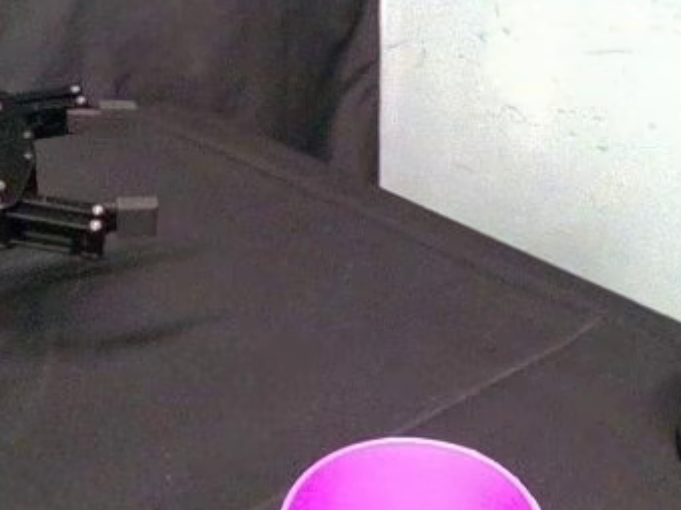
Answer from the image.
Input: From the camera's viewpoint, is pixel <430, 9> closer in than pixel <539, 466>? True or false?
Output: False.
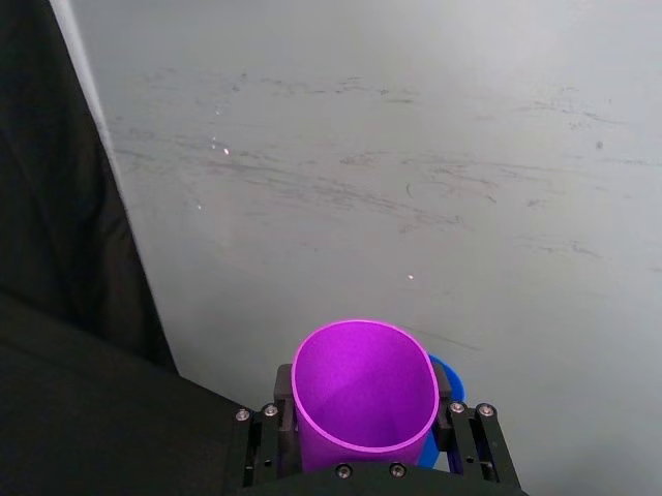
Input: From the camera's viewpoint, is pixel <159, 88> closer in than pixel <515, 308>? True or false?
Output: False.
